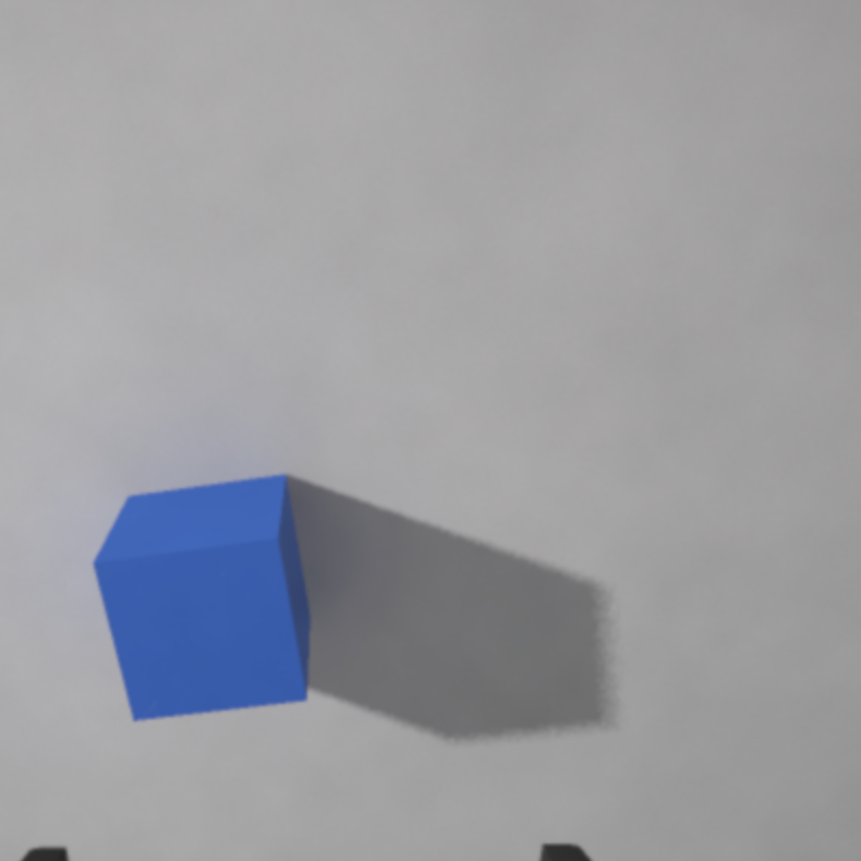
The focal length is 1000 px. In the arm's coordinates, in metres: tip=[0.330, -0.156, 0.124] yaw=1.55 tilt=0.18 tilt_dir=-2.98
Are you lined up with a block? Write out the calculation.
Block: at (208, 598)
Spot straight below the gripper: (316, 504)
Offset right in the image ≈ -0.023 m
Offset up in the image ≈ -0.005 m
Image right, in the arm's axes = (cos(yaw), sin(yaw)) = (cos(1.55), sin(1.55)) = (0.021, 1.000)
Image up, in the arm's axes = (-sin(yaw), cos(yaw)) = (-1.000, 0.021)
Move = offset right × image right + offset up × image up = -0.023 × (0.021, 1.000) + (-0.005) × (-1.000, 0.021) = (0.005, -0.023) m
Goal = tip + move = (0.330, -0.156) + (0.005, -0.023) = (0.335, -0.179) m
Length of the move = √(0.005² + (-0.023)²) = 0.024 m
Lined up (within 0.02 m)? 0.024 ≥ 0.02, so no
